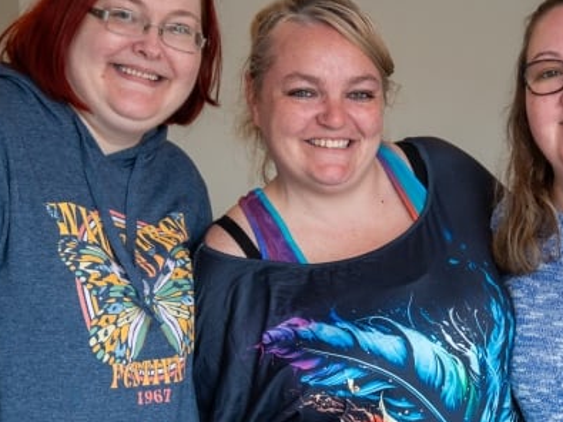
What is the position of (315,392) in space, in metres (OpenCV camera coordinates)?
(0.05, 0.27, 1.49)

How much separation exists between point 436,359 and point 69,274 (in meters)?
0.55

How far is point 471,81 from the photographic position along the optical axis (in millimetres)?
4050

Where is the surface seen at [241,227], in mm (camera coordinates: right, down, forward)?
(-65, 27, 1665)

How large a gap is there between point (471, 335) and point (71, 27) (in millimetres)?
736

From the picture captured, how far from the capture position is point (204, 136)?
3.78 m

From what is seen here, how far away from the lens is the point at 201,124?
3787mm

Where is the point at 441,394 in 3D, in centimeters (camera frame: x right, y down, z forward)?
(24, 27, 149)

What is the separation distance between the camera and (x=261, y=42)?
5.84 feet

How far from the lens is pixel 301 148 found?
1.68 m

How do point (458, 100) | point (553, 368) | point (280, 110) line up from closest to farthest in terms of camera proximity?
point (553, 368) < point (280, 110) < point (458, 100)

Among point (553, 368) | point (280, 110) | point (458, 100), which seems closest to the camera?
point (553, 368)

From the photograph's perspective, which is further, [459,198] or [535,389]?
[459,198]

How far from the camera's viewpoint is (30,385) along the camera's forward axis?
1281 millimetres

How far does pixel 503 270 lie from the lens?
1556mm

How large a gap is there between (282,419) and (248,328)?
5.8 inches

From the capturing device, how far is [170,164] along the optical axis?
1683 millimetres

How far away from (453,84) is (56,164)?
2.85 metres

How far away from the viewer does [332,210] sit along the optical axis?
1.71 m

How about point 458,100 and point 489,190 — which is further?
point 458,100

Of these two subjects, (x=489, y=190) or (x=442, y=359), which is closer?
(x=442, y=359)

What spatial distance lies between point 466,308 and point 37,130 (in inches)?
26.8

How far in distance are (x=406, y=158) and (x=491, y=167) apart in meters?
2.38
